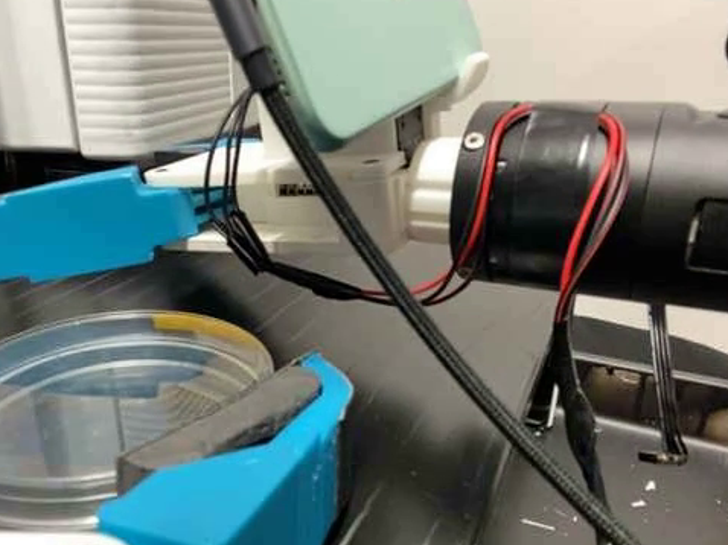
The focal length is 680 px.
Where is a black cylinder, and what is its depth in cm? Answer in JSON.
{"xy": [672, 248], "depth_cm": 16.8}
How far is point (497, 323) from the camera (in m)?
0.27
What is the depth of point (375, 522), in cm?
16.4
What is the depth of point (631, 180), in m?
0.17
